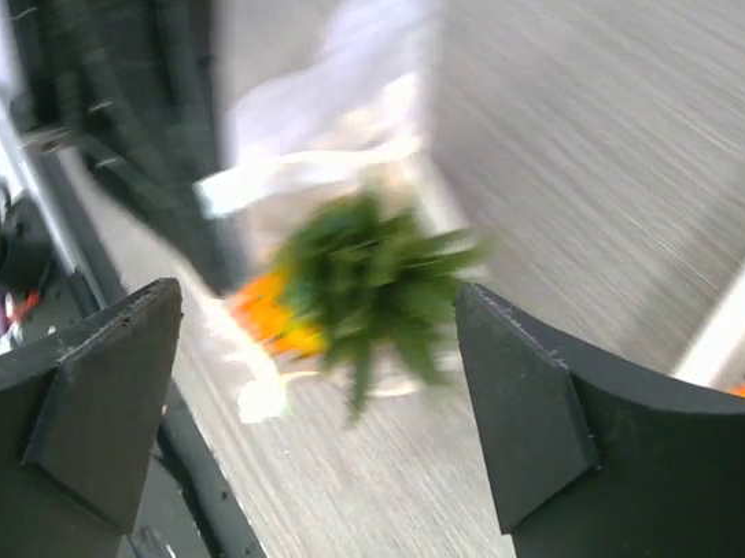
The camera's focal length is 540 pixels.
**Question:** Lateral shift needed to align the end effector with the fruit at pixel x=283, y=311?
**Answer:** 0.017 meters to the left

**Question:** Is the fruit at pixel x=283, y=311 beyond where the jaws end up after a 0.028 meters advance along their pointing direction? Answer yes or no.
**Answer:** yes

